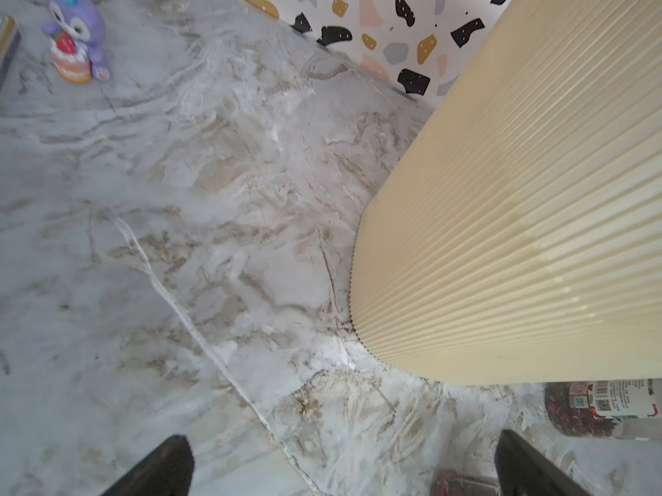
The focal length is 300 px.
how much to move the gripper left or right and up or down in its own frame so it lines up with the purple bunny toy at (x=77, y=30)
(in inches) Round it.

Left by 9 in, then up by 6 in.

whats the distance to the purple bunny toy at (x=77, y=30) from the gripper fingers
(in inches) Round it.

~14 in.

